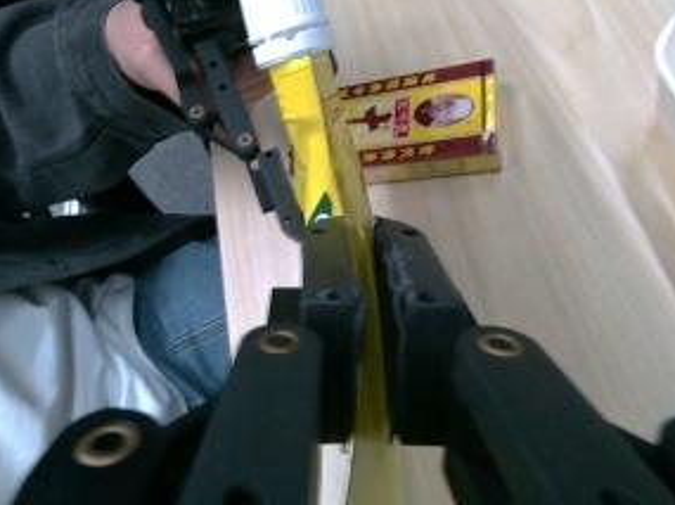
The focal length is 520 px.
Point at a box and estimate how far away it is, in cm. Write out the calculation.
Pixel: (420, 117)
Endpoints: (416, 74), (433, 177)
Span in pixels = sqrt((433 - 416)**2 + (177 - 74)**2) = 104 px
True span ~ 6.3 cm
Depth = focal length * true span / span in pixels = 520 * 6.3 / 104 = 31.5 cm
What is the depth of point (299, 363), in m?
0.07
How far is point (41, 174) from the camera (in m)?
0.40
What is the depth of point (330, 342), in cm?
7.6
